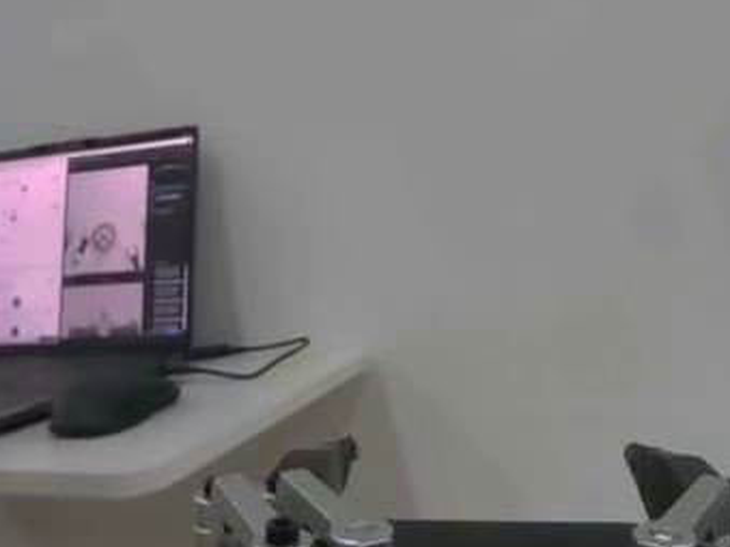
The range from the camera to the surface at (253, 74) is 31.0 in.
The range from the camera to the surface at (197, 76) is 32.0 in.
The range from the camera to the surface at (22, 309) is 34.1 in.
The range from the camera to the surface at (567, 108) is 26.0 in.
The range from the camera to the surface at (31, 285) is 34.0 in.
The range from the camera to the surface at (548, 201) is 26.5 in.
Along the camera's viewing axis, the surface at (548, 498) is 27.5 in out.
